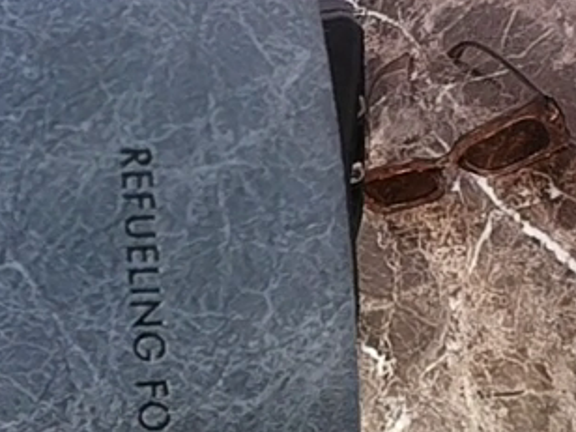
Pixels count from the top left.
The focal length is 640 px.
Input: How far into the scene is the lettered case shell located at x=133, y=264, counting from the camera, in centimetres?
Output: 8.3 centimetres
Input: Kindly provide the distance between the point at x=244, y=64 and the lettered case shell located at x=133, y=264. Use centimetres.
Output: 3.3 centimetres
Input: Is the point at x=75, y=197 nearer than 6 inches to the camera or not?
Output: Yes
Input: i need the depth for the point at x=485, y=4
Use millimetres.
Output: 464 millimetres
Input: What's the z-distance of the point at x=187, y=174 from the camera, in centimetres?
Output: 8.7 centimetres
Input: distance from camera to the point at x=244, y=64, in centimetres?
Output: 9.2 centimetres
